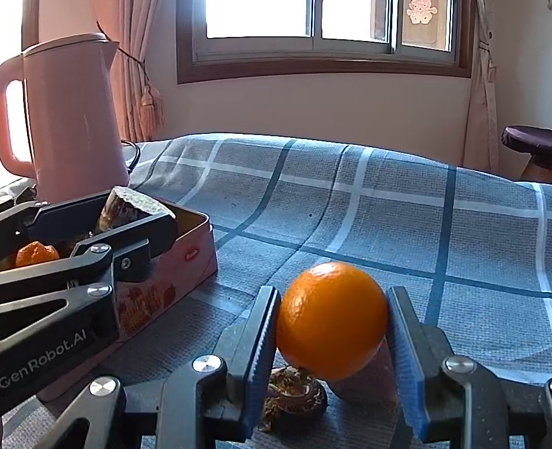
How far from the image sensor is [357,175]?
0.399m

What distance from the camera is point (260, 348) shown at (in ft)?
0.292

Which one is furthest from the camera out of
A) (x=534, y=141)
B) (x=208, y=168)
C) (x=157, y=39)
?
(x=534, y=141)

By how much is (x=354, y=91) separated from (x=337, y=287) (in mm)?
1590

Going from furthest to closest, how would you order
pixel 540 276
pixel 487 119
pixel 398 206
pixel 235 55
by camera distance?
pixel 487 119, pixel 235 55, pixel 398 206, pixel 540 276

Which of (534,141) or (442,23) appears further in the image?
(442,23)

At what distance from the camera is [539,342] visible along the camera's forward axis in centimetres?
19.6

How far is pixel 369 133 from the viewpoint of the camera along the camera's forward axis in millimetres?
1672

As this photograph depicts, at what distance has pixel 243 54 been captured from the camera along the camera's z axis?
1.268 metres

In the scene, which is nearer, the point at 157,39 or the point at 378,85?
the point at 157,39

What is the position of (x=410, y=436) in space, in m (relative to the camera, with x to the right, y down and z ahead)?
(0.069, 0.118, 0.159)

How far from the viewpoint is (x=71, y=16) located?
851 mm

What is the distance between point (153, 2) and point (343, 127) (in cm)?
101.3

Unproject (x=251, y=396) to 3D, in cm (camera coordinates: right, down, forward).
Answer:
(-0.7, 3.9, 7.5)

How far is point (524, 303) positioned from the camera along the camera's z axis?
9.32 inches

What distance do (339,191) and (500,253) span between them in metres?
0.192

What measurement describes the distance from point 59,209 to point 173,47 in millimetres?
1116

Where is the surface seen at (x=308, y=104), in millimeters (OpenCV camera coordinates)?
(131, -505, 1433)

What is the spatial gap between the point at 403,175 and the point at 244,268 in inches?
8.05

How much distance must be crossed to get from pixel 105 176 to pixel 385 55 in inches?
64.35

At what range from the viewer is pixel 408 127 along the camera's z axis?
1794 mm

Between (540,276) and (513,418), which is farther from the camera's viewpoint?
(540,276)

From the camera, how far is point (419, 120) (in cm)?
182.1
